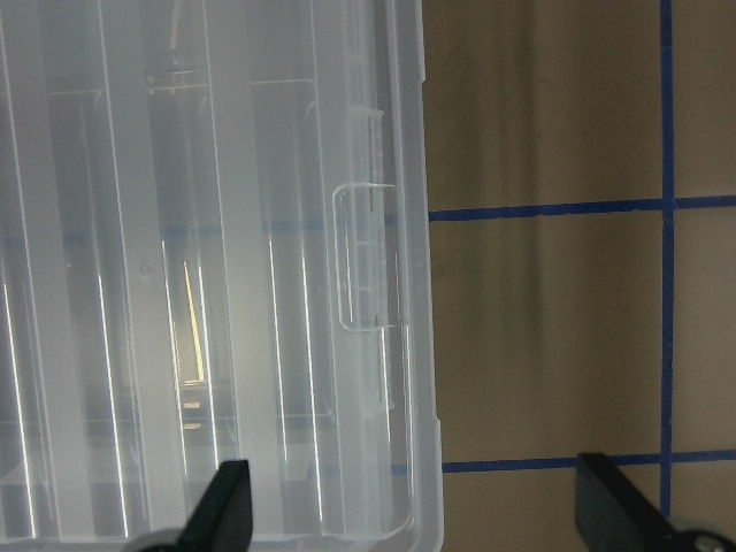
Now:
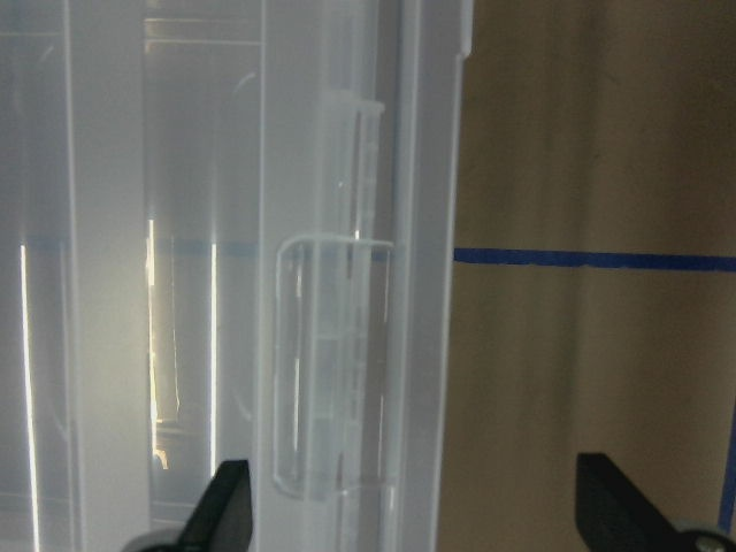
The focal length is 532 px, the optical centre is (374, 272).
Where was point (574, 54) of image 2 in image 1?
[515, 66]
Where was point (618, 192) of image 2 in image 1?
[556, 160]
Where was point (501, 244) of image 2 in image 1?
[477, 205]
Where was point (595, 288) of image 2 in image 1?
[548, 230]
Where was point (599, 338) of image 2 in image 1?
[555, 267]
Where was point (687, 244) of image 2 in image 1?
[611, 193]
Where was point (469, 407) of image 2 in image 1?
[465, 327]
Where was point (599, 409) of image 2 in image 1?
[561, 320]
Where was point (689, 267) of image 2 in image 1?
[615, 209]
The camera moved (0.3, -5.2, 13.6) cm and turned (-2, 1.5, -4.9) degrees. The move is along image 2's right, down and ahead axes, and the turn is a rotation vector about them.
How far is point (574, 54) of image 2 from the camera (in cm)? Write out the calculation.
In image 1: (515, 66)
Lens distortion: small
Without the rotation = (515, 66) rotated by (2, -1.5, 4.9) degrees = (520, 58)
Shift in x = 520 - 574 = -54 px
Pixels from centre = 520 - 374 = 146 px
Depth = (focal length * move right - pixels from centre * move ahead) / shift = (532 * 0.3 - 146 * 13.6) / (-54) = (159.6 - 1985.6) / (-54) = -1826 / (-54) = 33.8 cm
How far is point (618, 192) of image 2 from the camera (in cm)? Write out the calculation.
In image 1: (556, 160)
Lens distortion: small
Without the rotation = (556, 160) rotated by (2, -1.5, 4.9) degrees = (552, 157)
Shift in x = 552 - 618 = -66 px
Pixels from centre = 552 - 374 = 178 px
Depth = (focal length * move right - pixels from centre * move ahead) / shift = (532 * 0.3 - 178 * 13.6) / (-66) = (159.6 - 2420.8) / (-66) = -2261.2 / (-66) = 34.3 cm
